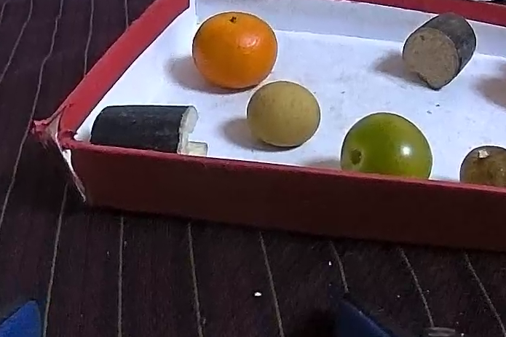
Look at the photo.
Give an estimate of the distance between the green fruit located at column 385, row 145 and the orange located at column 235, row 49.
around 4.0 in
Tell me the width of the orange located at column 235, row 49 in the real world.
around 1.7 in
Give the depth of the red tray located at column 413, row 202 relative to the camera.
around 6.6 in
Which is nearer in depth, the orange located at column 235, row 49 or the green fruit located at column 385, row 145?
the green fruit
